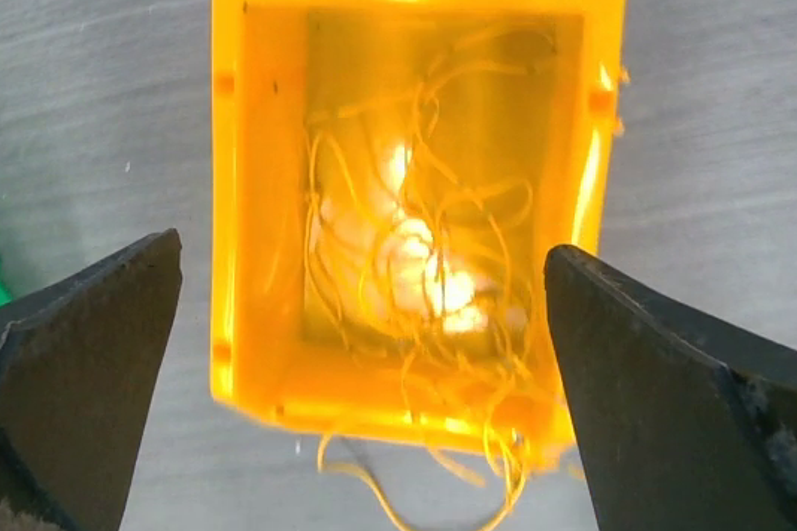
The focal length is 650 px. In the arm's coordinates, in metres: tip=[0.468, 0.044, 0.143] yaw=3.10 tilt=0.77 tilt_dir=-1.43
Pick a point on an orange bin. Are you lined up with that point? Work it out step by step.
Orange bin: at (414, 94)
Spot straight below the gripper: (417, 183)
Gap right in the image ≈ -0.002 m
Gap up in the image ≈ 0.037 m
Image right, in the arm's axes = (cos(yaw), sin(yaw)) = (cos(3.10), sin(3.10)) = (-0.999, 0.042)
Image up, in the arm's axes = (-sin(yaw), cos(yaw)) = (-0.042, -0.999)
Move = gap right · image right + gap up · image up = -0.002 · (-0.999, 0.042) + 0.037 · (-0.042, -0.999) = (0.000, -0.037) m
New position = tip + move = (0.468, 0.044) + (0.000, -0.037) = (0.468, 0.007) m
Length of the move = √(0.000² + (-0.037)²) = 0.037 m
Lined up (within 0.02 m)? 0.037 ≥ 0.02, so no
